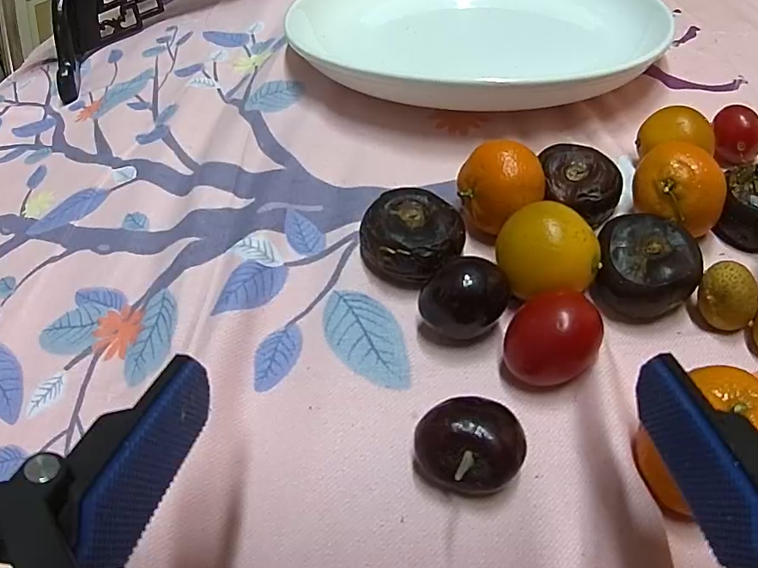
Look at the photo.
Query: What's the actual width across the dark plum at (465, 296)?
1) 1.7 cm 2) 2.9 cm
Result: 2
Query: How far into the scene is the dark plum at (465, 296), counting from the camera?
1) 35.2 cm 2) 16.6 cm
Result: 2
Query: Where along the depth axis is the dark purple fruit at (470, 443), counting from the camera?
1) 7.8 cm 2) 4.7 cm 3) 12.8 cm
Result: 3
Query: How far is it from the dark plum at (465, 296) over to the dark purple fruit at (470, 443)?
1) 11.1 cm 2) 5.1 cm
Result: 2
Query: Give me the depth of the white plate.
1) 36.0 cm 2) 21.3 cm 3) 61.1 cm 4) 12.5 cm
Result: 1
